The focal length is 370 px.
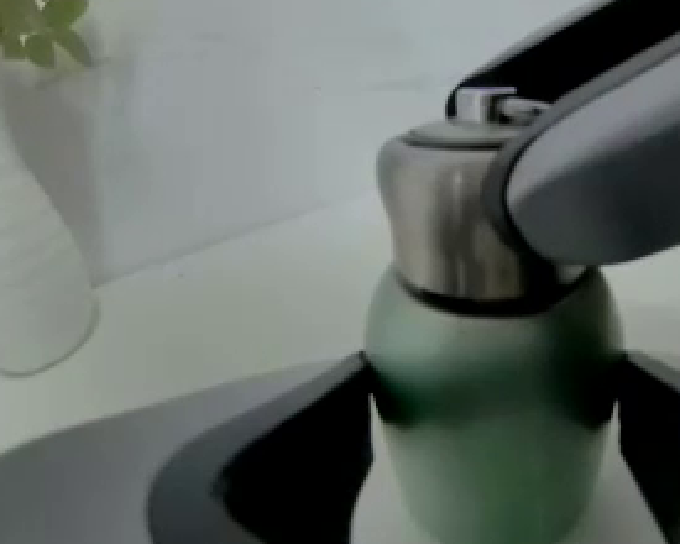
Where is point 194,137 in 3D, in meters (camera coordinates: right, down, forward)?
(-0.149, -0.124, 0.365)

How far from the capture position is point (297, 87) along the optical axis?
1.291 feet

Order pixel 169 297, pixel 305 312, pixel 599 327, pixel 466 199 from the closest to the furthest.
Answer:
pixel 466 199 < pixel 599 327 < pixel 305 312 < pixel 169 297

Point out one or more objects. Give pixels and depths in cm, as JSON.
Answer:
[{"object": "green travel cup", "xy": [495, 421], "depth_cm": 9.4}]

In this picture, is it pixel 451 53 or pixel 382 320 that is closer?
pixel 382 320

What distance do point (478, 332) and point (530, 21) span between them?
732 mm

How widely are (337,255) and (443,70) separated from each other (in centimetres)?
34.3

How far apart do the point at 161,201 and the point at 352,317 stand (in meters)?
0.234

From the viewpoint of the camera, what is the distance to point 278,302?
0.295 meters

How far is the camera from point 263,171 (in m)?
0.414

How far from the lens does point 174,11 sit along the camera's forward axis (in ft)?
1.000

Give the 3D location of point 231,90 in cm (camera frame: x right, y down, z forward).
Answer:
(-11.9, -17.5, 36.2)

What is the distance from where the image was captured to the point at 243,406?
0.297 ft

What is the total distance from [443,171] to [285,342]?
20.7 cm

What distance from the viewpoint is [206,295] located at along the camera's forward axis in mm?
322

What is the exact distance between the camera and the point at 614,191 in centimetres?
3.9

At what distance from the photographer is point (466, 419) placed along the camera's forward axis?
97mm
